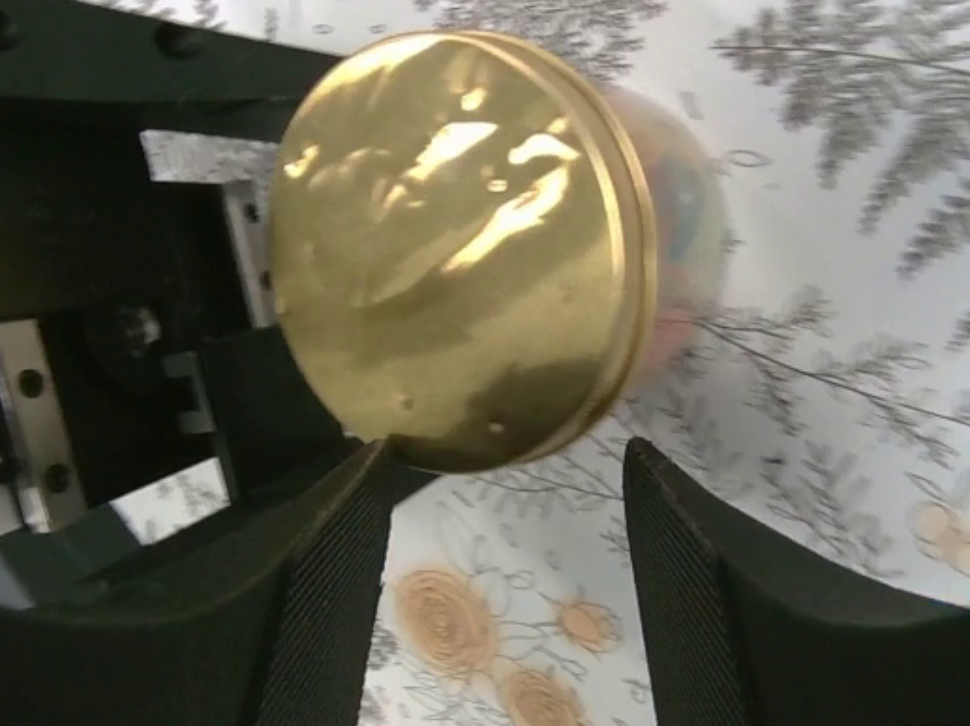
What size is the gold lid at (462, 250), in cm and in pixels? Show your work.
Actual span ≈ 7.8 cm
Edges: (462, 32), (462, 471)
Span in the image = 471 − 32 = 439 px
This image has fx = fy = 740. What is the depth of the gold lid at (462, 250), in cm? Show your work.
Depth = focal length × actual span / span in the image = 740 × 7.8 / 439 = 13.1 cm
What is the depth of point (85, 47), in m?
0.139
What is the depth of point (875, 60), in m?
0.150
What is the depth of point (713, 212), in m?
0.173
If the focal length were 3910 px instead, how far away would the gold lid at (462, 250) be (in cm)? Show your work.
Depth = focal length × actual span / span in the image = 3910 × 7.8 / 439 = 69.5 cm
